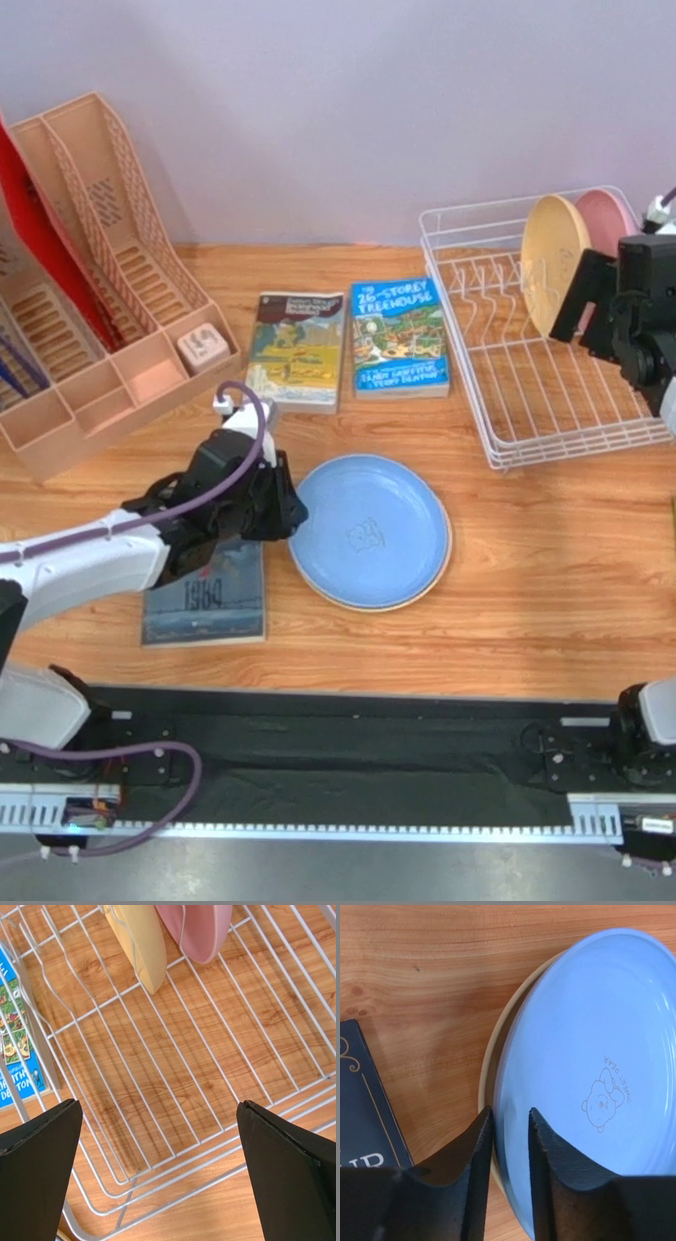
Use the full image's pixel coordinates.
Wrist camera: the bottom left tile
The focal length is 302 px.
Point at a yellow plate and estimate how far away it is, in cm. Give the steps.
Location: (143, 940)
Edges: (124, 951), (162, 931)
Apparent span = sqrt((162 - 124)^2 + (951 - 931)^2) = 43 px
True span: about 3.3 cm
Depth = focal length * true span / apparent span = 302 * 3.3 / 43 = 23.2 cm
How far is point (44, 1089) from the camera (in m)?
0.348
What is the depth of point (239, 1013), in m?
0.350
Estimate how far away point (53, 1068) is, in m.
0.374
